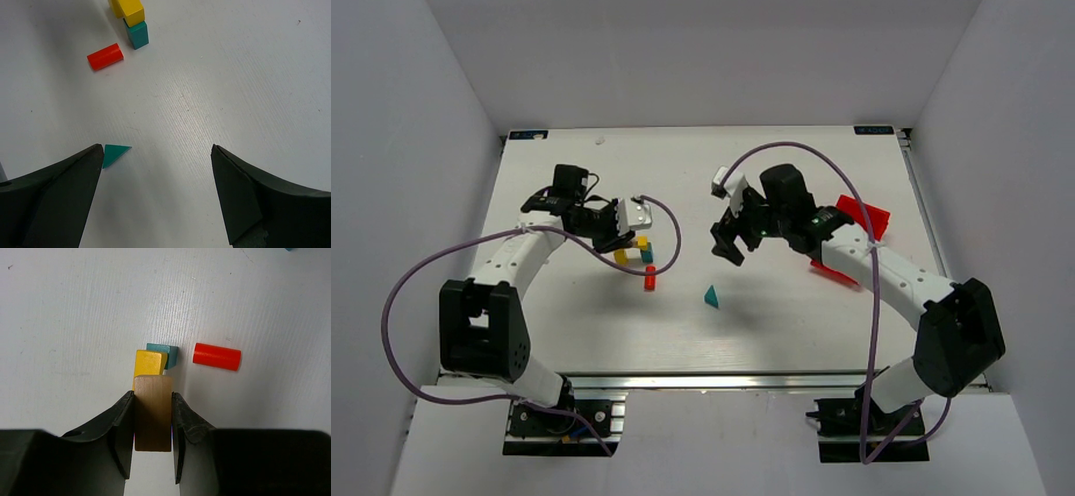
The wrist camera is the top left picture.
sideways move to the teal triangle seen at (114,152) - 6.6 centimeters to the left
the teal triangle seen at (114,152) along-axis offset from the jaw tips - 7.0 centimeters
